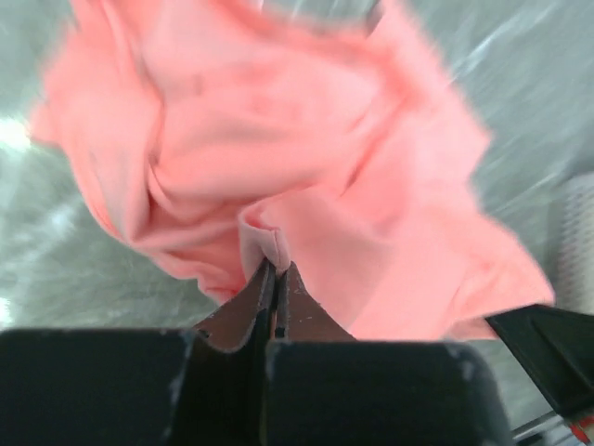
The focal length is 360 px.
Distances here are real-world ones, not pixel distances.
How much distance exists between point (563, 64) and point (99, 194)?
0.52 m

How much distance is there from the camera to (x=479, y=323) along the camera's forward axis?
0.830 feet

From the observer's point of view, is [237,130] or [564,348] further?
[564,348]

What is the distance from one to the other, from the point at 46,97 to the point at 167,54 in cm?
6.5

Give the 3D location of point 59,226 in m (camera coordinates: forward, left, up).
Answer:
(0.195, 0.128, 0.000)

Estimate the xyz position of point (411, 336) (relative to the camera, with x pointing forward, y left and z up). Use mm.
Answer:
(207, -66, -64)

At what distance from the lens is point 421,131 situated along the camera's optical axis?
0.838 feet

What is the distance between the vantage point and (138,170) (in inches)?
7.18

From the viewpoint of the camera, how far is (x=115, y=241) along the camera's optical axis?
21.0cm

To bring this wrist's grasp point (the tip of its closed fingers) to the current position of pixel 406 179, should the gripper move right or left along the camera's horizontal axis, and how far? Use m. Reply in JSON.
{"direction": "right", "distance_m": 0.079}

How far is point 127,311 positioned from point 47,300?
0.04 meters

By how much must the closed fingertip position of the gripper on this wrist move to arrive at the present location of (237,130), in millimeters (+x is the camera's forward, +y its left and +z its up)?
(47, 26, 69)

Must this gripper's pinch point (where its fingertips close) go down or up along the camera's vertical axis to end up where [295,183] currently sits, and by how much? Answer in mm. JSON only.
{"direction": "up", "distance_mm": 42}

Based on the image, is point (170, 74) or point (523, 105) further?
point (523, 105)

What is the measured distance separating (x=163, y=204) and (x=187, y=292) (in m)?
0.07

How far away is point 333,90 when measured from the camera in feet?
0.72

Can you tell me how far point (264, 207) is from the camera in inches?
7.28

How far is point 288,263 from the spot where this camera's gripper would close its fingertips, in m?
0.01

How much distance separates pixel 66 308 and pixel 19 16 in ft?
0.50

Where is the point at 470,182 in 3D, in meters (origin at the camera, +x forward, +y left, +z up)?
(0.365, -0.176, 0.043)

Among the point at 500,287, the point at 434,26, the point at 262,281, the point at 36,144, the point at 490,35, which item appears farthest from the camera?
the point at 490,35

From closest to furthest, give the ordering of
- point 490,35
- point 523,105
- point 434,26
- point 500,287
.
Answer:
point 500,287, point 434,26, point 490,35, point 523,105

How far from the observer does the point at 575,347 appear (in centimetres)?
22.2

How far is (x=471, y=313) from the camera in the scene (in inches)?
9.49

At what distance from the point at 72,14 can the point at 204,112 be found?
85 mm

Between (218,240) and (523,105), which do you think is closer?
(218,240)

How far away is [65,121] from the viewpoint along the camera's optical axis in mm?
182
